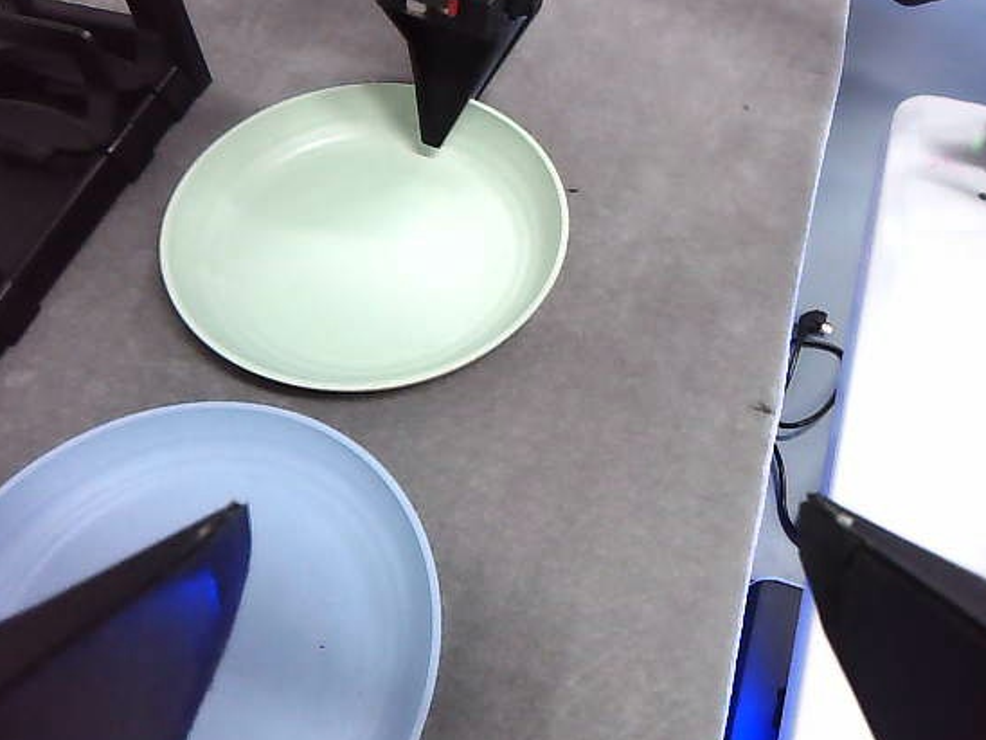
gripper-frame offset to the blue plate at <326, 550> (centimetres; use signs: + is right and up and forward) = [-8.2, -11.9, 17.3]
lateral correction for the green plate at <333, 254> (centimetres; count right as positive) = -10.0
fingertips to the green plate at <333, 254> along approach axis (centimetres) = 30.0
